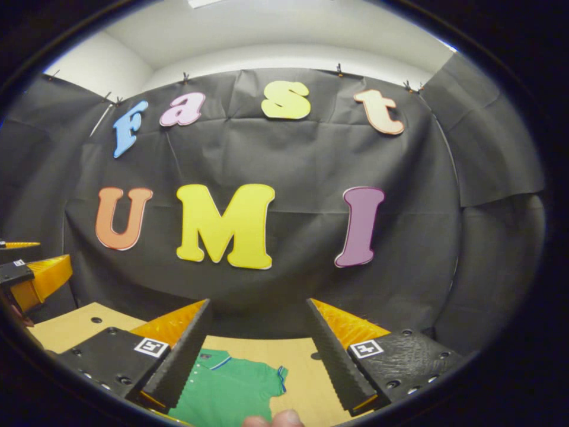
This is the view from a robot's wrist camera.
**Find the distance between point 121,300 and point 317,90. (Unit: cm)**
About 149.5 centimeters.

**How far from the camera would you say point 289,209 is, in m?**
About 0.623 meters.

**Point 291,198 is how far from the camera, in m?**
About 0.632 meters.

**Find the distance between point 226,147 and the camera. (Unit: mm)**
About 660 millimeters.

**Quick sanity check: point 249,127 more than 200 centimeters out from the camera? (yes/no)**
No.

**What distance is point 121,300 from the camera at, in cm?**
About 52.0 centimeters.

